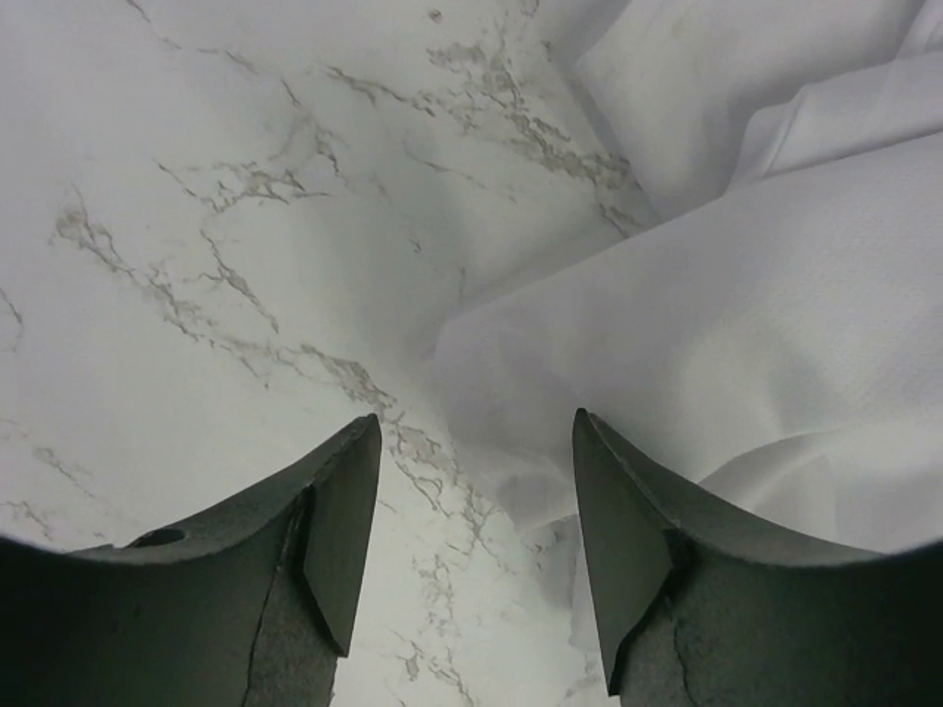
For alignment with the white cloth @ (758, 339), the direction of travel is right.
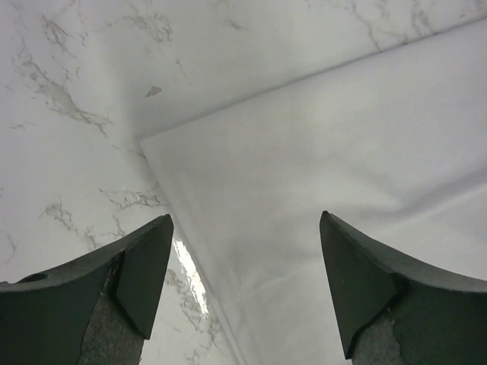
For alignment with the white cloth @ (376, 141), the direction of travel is right.
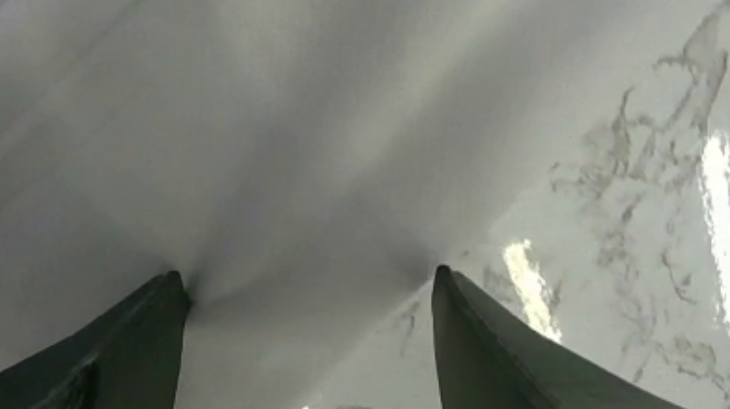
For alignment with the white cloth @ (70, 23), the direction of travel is left.
